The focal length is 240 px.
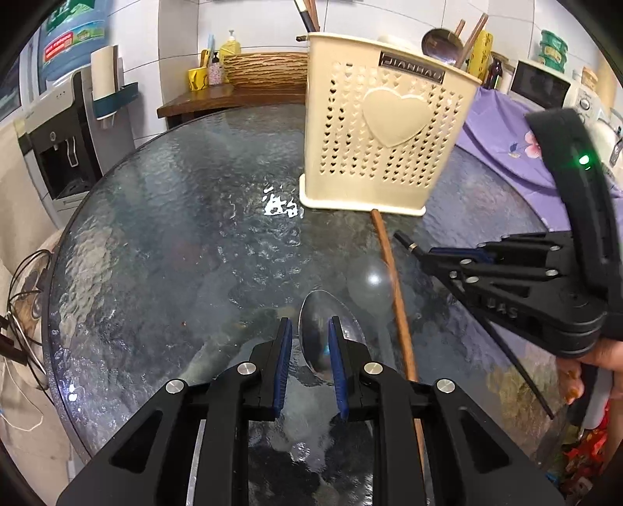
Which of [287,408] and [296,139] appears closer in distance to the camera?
[287,408]

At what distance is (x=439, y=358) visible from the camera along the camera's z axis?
0.137 m

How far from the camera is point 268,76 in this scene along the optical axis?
0.579 metres

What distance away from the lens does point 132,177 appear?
253 millimetres

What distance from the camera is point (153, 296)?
14.8 cm

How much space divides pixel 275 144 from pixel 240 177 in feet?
0.351

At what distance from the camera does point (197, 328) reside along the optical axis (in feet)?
0.453

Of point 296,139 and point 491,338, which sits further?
point 296,139

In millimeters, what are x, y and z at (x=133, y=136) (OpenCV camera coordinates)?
(-702, -495, 647)

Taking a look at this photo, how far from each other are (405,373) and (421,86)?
0.199 metres

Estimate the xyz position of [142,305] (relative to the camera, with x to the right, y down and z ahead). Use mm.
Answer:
(-124, 32, 142)

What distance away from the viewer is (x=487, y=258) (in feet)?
0.449

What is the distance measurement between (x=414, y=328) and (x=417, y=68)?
0.188m

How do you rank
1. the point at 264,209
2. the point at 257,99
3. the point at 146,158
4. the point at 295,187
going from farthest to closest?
the point at 257,99
the point at 146,158
the point at 295,187
the point at 264,209

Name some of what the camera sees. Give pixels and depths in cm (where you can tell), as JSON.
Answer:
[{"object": "cream utensil holder", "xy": [384, 129], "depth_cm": 15.9}, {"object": "metal spoon", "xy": [317, 331], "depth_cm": 11.8}, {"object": "round glass desk", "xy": [164, 218]}]

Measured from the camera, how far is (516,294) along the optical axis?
0.087 m

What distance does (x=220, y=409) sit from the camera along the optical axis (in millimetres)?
58

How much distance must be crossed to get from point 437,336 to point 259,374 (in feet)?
0.422
